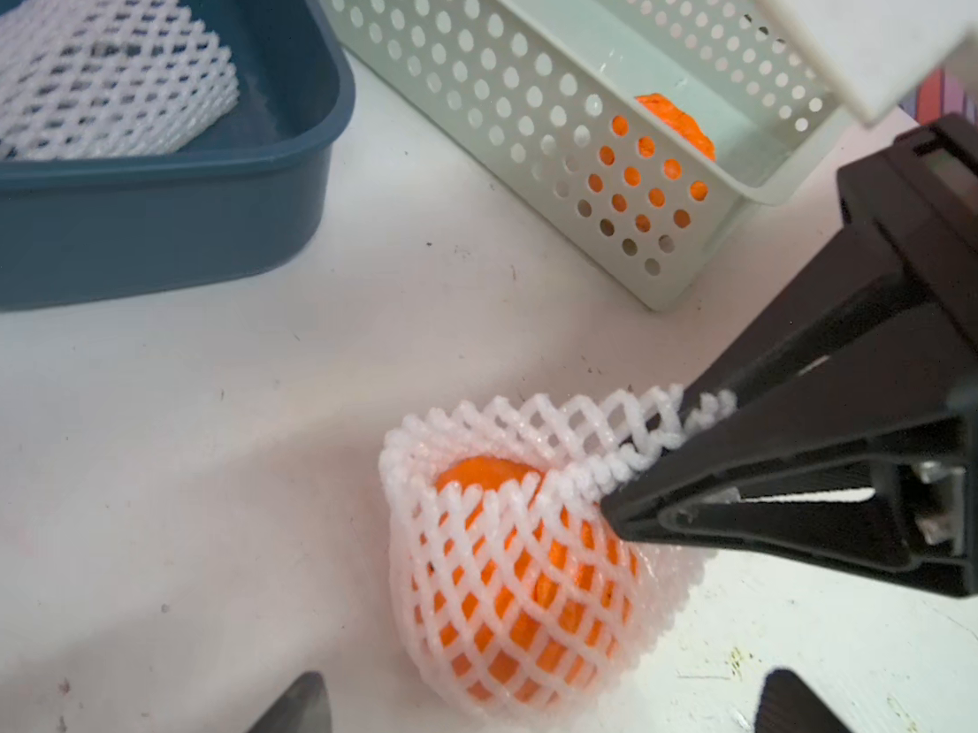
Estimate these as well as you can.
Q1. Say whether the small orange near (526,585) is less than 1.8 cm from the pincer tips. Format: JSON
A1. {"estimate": false}

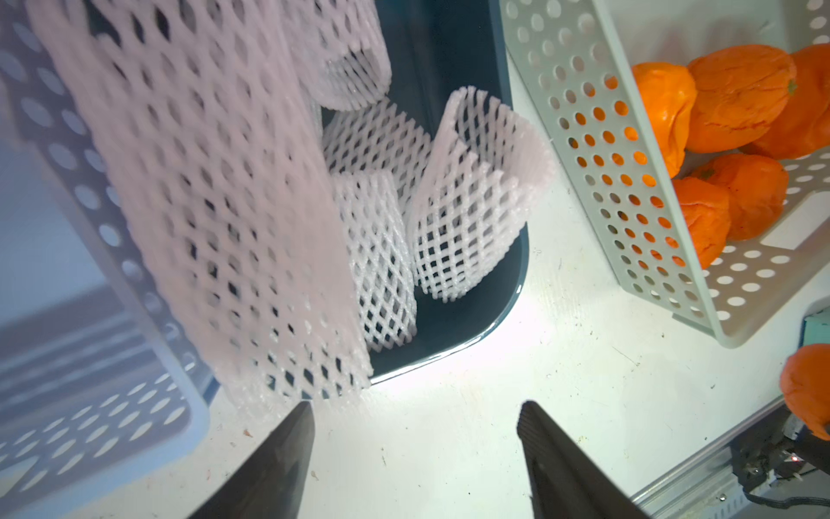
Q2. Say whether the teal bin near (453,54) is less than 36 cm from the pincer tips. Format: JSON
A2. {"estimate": true}

